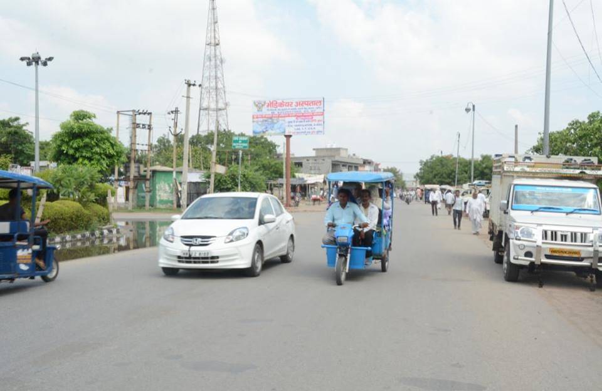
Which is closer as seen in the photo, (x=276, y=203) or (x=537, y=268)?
(x=537, y=268)

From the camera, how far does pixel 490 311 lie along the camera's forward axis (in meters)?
8.35

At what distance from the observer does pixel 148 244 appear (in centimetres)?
1889

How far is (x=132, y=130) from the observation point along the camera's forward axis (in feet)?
141

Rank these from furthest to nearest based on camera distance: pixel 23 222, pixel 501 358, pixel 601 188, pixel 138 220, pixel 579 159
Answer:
pixel 138 220, pixel 601 188, pixel 579 159, pixel 23 222, pixel 501 358

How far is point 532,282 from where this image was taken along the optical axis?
37.9 ft

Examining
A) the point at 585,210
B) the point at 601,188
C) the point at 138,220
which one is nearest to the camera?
the point at 585,210

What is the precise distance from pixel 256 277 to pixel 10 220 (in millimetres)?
4441

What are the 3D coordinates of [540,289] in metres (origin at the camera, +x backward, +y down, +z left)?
(-10.67, 1.74, -4.41)

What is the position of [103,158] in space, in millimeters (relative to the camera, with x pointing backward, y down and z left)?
(-34062, -2155, 11585)

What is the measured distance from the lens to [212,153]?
39031 mm

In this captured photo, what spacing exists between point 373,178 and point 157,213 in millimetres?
29616

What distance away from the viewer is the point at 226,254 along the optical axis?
10.6 m

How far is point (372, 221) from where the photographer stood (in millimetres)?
11578

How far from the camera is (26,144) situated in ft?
165

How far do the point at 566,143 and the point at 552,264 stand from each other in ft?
81.7

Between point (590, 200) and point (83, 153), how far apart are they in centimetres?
2817

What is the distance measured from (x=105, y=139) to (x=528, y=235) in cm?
2847

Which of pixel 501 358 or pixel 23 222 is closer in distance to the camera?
pixel 501 358

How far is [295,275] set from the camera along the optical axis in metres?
11.6

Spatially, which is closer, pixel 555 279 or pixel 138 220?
pixel 555 279

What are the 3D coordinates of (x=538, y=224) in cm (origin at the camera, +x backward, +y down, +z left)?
(-1075, 53, -440)

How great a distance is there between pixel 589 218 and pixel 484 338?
5901 millimetres
